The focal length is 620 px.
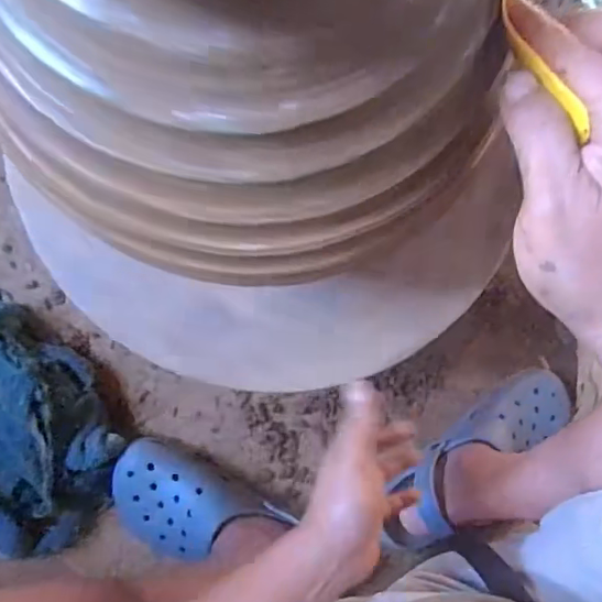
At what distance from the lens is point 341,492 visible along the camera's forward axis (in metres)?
0.41

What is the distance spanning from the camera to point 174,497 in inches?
26.44

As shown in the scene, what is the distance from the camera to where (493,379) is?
0.74 metres

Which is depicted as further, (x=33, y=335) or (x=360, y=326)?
(x=33, y=335)

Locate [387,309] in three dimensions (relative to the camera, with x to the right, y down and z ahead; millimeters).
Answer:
(71, 10, 486)

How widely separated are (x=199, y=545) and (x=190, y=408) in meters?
0.16

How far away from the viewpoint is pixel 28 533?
705 millimetres

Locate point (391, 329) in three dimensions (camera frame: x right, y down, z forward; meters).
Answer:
(0.074, 0.026, 0.488)

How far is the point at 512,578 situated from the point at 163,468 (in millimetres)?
399

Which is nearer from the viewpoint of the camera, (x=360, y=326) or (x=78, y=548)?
(x=360, y=326)

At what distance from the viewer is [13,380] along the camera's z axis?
671 millimetres

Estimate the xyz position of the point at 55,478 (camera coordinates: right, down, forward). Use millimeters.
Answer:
(-255, 193, 677)

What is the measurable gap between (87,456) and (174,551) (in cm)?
13.8

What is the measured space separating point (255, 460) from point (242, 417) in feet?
0.18

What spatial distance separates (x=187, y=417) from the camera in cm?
74.5

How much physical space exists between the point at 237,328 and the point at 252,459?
0.889ft

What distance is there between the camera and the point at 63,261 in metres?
0.49

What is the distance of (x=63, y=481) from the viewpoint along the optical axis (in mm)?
681

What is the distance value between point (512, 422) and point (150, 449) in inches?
15.91

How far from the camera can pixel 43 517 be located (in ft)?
2.29
